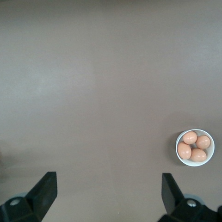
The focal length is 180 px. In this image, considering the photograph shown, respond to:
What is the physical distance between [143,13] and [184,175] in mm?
545

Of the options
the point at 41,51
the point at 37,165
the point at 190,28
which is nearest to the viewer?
the point at 190,28

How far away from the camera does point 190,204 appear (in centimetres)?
9.9

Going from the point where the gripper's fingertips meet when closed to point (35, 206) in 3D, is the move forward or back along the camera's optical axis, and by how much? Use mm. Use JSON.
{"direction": "back", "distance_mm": 47}

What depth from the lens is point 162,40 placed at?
0.550 meters

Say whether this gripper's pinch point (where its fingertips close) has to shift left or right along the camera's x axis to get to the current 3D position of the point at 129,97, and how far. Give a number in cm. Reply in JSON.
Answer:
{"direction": "right", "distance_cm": 6.0}

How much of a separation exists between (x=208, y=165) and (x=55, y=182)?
1.905ft

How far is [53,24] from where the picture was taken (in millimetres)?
576

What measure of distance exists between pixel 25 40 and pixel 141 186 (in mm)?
616

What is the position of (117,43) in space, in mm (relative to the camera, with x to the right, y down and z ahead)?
(20, -214, 564)

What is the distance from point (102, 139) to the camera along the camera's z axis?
1.978ft

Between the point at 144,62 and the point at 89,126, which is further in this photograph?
the point at 89,126

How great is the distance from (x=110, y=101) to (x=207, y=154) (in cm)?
35.3

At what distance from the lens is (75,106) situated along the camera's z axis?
59.9cm

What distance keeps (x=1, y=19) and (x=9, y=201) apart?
658 mm

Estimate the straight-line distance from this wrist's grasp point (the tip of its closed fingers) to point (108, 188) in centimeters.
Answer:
50.0

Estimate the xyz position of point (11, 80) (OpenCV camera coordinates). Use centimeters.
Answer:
(-32.6, -10.0, 60.9)

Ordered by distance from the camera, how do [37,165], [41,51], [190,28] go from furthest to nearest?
[37,165]
[41,51]
[190,28]

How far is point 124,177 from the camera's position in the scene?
0.610 m

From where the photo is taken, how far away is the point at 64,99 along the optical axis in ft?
1.968

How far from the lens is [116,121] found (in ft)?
1.942

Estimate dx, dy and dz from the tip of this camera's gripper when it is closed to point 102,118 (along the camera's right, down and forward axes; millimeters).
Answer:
(-28, -35, 431)

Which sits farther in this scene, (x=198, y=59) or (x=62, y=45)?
(x=62, y=45)

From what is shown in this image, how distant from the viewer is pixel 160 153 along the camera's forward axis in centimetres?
59.0

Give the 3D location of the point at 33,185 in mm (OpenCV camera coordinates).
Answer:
(-272, 261, 643)

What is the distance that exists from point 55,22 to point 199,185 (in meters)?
0.718

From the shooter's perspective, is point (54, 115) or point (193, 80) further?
point (54, 115)
